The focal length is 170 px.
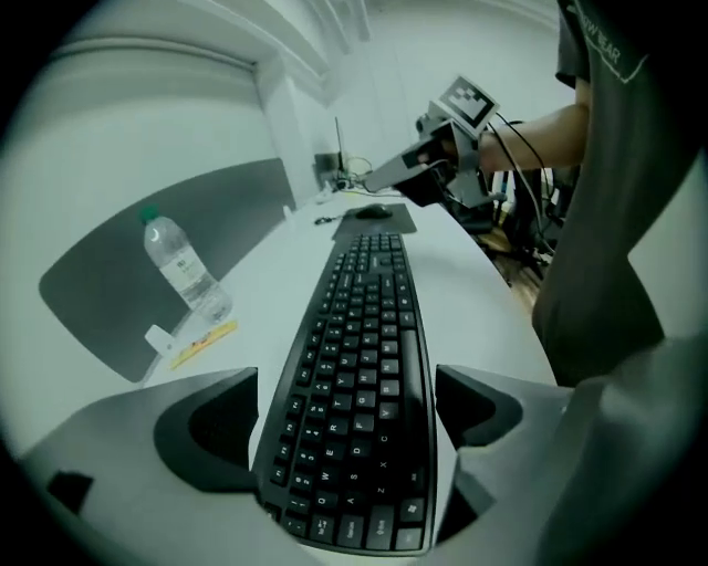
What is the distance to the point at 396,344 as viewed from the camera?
0.499 ft

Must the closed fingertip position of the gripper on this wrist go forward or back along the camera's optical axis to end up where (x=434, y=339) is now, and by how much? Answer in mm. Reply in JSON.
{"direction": "forward", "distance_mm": 54}

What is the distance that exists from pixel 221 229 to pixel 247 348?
32.2 cm

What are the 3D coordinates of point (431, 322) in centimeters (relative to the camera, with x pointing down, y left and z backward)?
(4.5, -9.1, -18.2)

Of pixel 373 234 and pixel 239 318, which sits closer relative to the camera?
pixel 239 318

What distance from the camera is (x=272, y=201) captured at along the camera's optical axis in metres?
0.534

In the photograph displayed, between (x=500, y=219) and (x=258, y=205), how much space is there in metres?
1.690

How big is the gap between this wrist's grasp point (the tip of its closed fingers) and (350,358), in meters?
0.042

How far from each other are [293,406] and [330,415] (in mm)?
32

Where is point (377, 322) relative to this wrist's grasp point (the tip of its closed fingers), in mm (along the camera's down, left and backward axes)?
(-12, -18, -64)

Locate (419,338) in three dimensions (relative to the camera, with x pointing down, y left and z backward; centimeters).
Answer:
(5.6, -6.6, -15.6)

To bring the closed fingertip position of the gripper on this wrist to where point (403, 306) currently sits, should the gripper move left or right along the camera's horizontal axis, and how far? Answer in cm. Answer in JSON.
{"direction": "right", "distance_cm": 4.9}

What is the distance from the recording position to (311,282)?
0.281m

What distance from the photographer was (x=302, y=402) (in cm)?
11.9

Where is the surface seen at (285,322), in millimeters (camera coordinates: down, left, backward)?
(55, 96, -223)

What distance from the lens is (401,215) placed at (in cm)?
44.8

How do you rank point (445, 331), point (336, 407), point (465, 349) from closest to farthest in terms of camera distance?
point (336, 407) < point (465, 349) < point (445, 331)

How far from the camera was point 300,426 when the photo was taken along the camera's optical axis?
0.346 feet

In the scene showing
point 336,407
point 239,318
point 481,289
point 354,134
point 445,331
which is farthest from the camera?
point 354,134

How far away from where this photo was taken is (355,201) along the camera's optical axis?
643 millimetres

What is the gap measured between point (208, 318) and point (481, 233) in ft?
4.732

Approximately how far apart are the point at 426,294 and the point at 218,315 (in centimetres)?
33.4

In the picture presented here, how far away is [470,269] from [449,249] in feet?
0.216

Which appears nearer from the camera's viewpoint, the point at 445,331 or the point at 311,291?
the point at 445,331

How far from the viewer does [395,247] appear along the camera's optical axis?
0.952ft

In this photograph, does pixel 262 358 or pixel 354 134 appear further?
pixel 354 134

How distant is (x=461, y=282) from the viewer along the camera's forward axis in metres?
0.219
